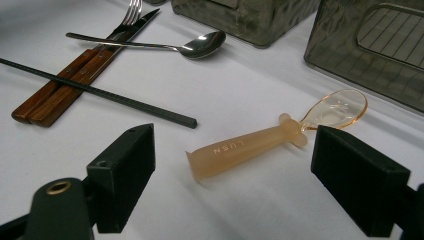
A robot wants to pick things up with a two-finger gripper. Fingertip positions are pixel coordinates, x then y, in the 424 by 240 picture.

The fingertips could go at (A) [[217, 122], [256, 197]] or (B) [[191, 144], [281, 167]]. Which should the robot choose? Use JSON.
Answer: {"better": "A", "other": "slips"}

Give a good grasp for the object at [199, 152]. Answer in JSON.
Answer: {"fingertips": [[241, 127], [246, 179]]}

